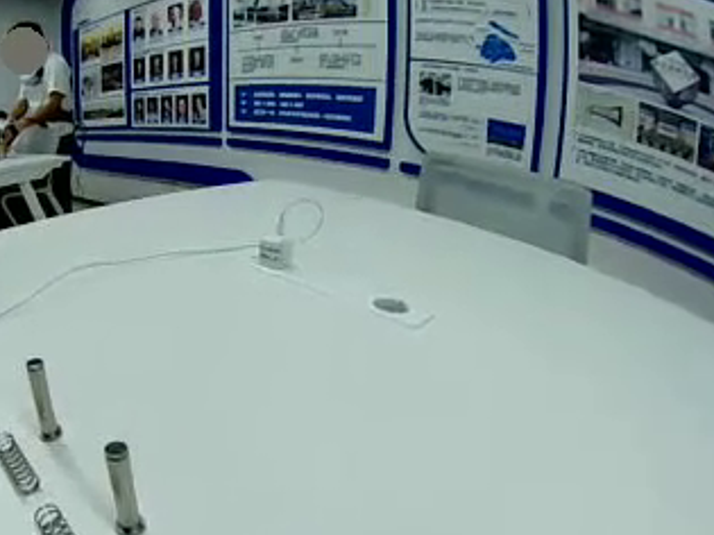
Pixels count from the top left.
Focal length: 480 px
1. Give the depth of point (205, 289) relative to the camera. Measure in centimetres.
52.1 cm from the camera.
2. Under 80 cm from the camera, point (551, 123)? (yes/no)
no
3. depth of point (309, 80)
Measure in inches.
I'd estimate 99.9 in.
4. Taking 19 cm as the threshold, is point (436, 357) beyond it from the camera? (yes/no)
yes
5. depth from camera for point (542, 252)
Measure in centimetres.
96.4 cm or so.
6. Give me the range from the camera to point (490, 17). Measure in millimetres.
Roughly 1919 mm.
